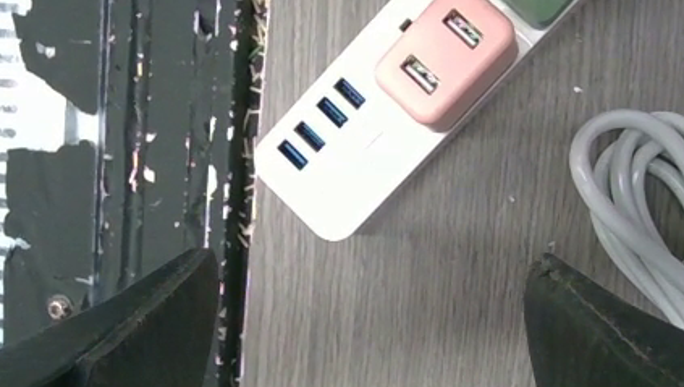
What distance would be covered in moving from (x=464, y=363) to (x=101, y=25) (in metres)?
0.209

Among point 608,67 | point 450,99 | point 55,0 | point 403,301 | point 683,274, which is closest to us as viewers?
point 450,99

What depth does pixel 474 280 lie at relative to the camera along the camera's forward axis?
0.280 meters

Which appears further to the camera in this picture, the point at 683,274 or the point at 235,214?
the point at 235,214

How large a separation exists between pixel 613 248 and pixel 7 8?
274 mm

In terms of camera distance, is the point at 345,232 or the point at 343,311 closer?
the point at 345,232

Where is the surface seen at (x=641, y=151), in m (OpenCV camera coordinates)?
(0.108, -0.015, 0.246)

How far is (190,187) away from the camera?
0.304 m

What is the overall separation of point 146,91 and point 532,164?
16.6cm

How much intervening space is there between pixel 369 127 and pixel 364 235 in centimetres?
5.4

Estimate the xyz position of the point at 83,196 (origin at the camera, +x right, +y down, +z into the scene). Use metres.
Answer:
(-0.112, 0.001, 0.312)

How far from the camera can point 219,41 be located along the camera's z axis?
0.972 feet

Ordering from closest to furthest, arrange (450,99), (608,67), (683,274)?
(450,99)
(683,274)
(608,67)

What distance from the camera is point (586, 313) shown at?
103 millimetres

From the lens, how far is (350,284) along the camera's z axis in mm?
291

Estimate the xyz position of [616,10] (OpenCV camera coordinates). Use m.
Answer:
(0.105, -0.070, 0.260)

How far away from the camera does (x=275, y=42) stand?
29.1 cm

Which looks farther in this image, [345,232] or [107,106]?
[107,106]

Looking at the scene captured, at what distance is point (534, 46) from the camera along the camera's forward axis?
0.796ft

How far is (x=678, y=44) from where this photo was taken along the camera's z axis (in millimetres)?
256

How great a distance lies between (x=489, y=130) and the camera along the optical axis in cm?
27.4

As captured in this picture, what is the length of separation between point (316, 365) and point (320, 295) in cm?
3.0

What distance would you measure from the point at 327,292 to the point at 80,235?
11.3 cm
